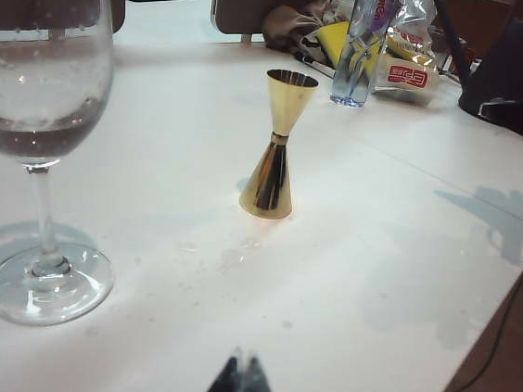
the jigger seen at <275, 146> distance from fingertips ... 293 millimeters
